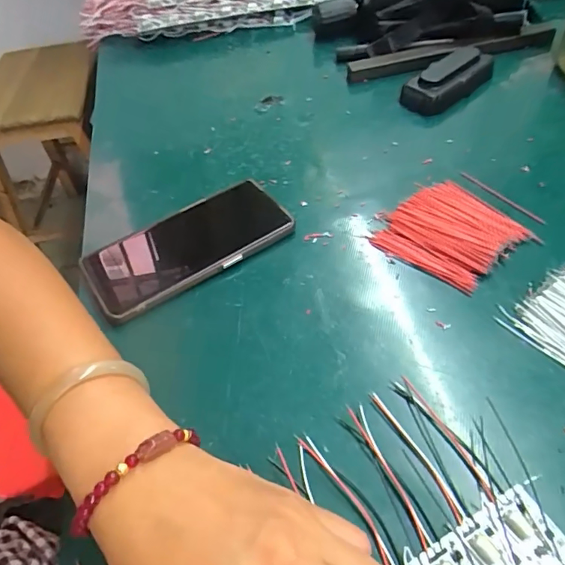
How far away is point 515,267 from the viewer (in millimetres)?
345

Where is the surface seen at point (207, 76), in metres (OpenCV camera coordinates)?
(-0.095, -0.261, 0.595)

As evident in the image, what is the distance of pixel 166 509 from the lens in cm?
19.1

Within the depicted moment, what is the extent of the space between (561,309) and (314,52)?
43.8cm

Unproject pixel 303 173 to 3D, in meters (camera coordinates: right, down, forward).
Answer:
(0.020, -0.103, 0.442)

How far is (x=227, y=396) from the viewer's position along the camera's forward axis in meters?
0.300

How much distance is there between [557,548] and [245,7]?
65.0 cm

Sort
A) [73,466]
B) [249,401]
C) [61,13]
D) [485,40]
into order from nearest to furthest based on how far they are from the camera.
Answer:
[73,466]
[249,401]
[485,40]
[61,13]

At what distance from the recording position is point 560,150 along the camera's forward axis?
16.55 inches

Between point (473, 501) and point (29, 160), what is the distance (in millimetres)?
1569

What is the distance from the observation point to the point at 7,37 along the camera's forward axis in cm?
116.9

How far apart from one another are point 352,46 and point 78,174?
119.3 cm

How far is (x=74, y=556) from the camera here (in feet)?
0.766

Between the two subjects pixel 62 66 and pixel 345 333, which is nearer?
pixel 345 333

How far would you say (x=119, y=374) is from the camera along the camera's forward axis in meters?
0.242

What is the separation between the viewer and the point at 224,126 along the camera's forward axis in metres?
0.499

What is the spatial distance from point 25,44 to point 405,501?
134.4 cm

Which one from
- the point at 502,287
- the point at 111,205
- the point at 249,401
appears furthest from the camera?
the point at 111,205

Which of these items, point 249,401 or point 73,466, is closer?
point 73,466

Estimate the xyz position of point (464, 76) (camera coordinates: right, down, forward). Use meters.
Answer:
(0.182, -0.207, 0.469)

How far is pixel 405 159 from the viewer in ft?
1.429

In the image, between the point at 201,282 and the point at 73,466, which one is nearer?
the point at 73,466

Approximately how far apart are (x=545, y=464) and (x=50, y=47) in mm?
1290
